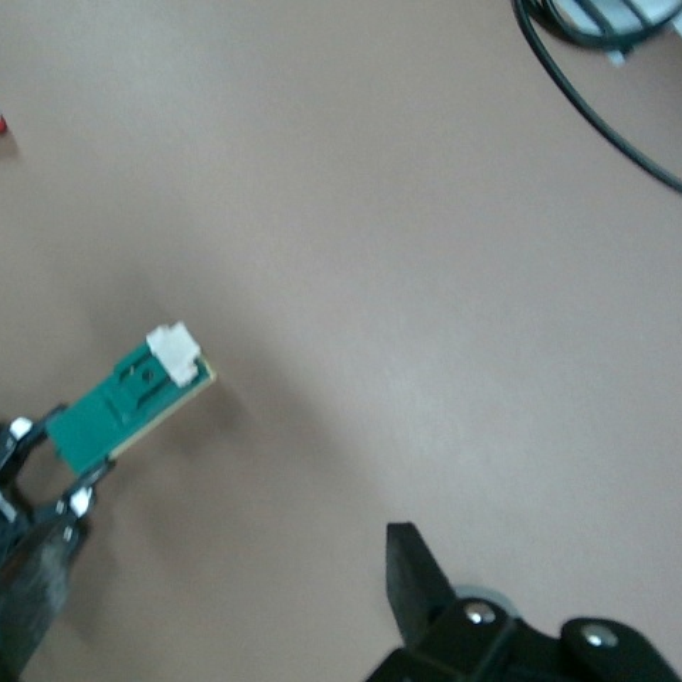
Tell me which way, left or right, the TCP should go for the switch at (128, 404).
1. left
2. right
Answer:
1
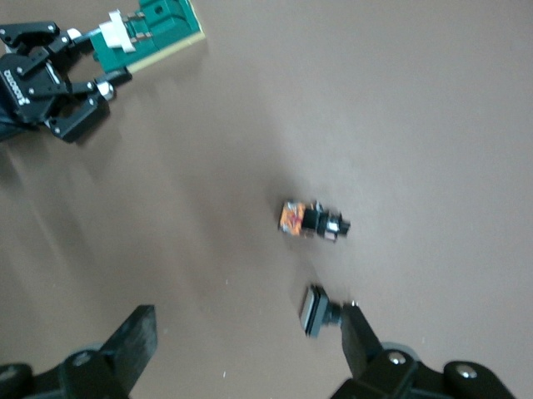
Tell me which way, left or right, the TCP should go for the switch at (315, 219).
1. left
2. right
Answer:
2
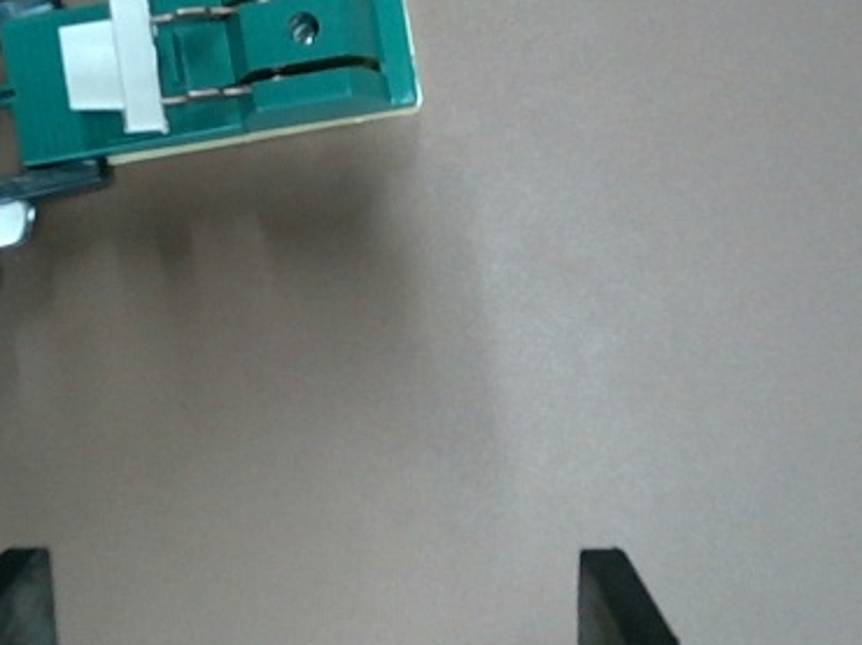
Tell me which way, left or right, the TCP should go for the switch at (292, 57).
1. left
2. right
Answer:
1
